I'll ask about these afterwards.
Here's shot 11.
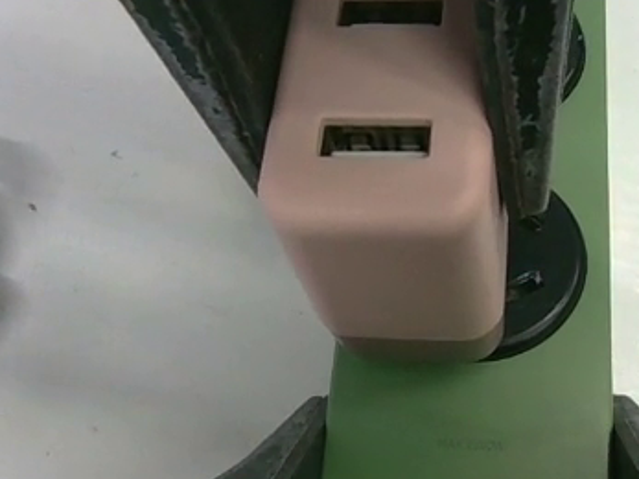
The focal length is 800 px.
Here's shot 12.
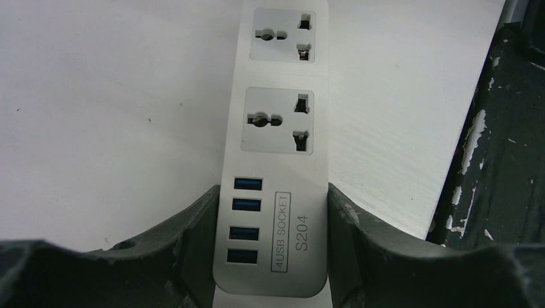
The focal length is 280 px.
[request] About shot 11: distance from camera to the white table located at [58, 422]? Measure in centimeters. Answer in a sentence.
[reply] That's 16.4 centimeters.
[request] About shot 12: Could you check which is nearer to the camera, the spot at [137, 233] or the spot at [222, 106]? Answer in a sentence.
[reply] The spot at [137, 233] is closer.
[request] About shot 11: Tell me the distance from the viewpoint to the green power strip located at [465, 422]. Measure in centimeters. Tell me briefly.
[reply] 11.9 centimeters, roughly.
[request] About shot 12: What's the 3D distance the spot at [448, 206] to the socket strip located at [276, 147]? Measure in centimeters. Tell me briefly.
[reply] Around 10.6 centimeters, point to point.
